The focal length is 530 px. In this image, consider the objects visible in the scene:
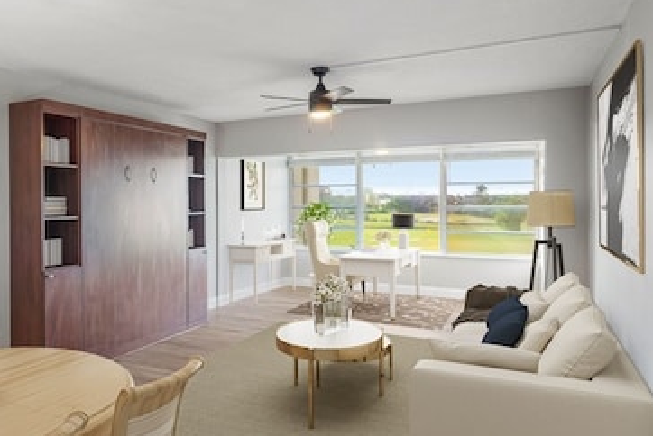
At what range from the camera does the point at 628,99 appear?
326 cm

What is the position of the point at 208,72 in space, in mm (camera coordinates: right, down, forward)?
(-1022, -1245, 4423)

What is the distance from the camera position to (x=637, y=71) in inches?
117

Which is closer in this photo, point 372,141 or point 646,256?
point 646,256

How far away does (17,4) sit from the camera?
2.66m

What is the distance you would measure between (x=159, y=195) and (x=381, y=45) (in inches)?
109

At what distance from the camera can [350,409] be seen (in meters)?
3.71

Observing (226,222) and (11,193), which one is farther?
(226,222)

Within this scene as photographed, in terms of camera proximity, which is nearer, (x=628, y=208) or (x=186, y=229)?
(x=628, y=208)

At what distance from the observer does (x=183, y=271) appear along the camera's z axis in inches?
226

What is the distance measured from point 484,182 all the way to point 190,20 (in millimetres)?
5991

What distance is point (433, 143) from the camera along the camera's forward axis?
6260 millimetres

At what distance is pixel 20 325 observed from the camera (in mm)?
4022

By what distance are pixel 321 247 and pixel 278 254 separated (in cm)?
82

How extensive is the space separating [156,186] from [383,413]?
3.15 meters

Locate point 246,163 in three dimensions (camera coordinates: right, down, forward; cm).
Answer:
(-124, -84, 793)

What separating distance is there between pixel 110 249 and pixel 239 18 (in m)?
2.61

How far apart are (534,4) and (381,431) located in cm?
268

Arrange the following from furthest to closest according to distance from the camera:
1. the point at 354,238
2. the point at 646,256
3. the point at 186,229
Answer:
the point at 354,238 → the point at 186,229 → the point at 646,256

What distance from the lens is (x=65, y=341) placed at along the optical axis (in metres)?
4.13

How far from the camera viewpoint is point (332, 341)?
3670 millimetres

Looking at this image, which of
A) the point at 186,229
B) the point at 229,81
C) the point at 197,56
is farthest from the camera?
the point at 186,229

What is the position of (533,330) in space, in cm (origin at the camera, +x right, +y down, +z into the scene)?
(112, 63, 326)
